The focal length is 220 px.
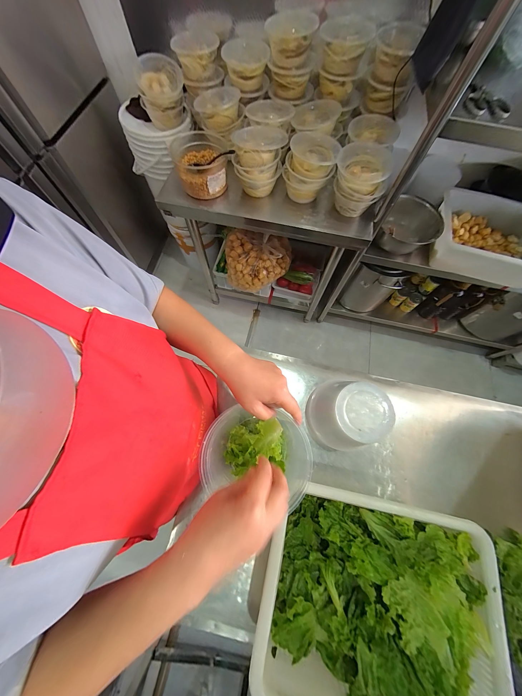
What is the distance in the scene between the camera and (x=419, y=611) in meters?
0.354

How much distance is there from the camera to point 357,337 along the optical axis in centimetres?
153.7

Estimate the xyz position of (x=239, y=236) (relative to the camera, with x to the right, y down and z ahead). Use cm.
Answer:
(-11.2, -57.4, 115.5)

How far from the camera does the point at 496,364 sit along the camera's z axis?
5.183ft

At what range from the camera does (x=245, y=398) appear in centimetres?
32.4

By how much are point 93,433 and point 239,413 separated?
0.299 metres

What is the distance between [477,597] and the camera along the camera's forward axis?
375 millimetres

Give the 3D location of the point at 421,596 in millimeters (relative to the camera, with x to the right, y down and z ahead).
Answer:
(261, 403, 363)

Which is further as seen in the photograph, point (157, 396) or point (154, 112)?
point (154, 112)

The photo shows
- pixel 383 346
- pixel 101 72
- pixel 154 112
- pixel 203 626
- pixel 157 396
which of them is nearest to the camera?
pixel 157 396

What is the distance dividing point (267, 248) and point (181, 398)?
102.6 centimetres

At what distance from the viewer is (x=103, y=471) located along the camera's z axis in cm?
21.9

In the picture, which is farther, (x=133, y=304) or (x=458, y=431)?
(x=458, y=431)

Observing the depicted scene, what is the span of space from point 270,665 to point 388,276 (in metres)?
1.285

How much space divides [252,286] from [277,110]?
68.0cm

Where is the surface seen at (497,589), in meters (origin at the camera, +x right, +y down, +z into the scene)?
(0.398, 0.407, 0.375)

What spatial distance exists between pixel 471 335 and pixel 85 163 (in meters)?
2.530

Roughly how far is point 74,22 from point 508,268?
77.79 inches

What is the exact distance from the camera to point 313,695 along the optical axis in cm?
34.1

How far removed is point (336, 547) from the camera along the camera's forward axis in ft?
1.369

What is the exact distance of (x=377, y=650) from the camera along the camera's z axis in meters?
0.347

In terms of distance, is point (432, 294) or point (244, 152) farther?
point (432, 294)

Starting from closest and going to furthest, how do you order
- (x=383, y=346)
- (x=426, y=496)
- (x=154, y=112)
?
1. (x=426, y=496)
2. (x=154, y=112)
3. (x=383, y=346)
